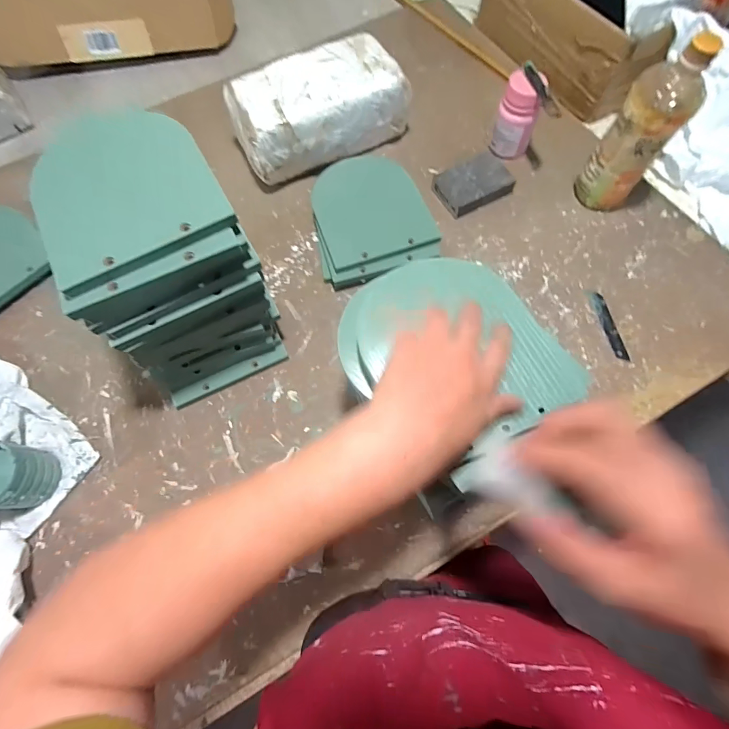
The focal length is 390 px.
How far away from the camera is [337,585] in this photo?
0.409 metres

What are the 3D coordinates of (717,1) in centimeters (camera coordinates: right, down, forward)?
(52.5, -53.9, 58.1)

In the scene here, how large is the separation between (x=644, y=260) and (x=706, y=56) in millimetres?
229

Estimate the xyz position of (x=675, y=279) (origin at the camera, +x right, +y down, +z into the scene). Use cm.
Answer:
(42.2, -11.6, 53.0)

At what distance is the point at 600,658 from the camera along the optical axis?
0.737ft

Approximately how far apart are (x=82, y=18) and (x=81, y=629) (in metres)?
0.950

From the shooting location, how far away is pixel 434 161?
625 millimetres

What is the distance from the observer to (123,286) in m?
0.316

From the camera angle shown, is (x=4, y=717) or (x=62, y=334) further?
(x=62, y=334)

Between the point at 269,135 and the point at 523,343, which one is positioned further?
the point at 269,135

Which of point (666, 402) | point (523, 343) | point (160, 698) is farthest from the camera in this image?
point (666, 402)

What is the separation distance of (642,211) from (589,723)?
631mm

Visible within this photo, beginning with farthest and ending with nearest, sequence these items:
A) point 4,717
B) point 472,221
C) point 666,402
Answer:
point 472,221, point 666,402, point 4,717

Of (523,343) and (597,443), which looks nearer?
(597,443)

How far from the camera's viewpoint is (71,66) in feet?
2.352

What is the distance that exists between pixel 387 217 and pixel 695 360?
42.8cm

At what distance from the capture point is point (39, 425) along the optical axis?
48.0 cm

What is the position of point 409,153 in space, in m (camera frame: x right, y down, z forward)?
(0.073, -0.340, 0.630)

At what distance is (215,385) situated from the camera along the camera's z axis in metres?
0.482

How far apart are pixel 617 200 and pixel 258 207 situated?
526mm

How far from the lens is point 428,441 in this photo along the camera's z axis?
0.228 metres

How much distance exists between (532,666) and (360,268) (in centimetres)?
43.5

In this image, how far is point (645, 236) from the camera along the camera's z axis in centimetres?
56.3
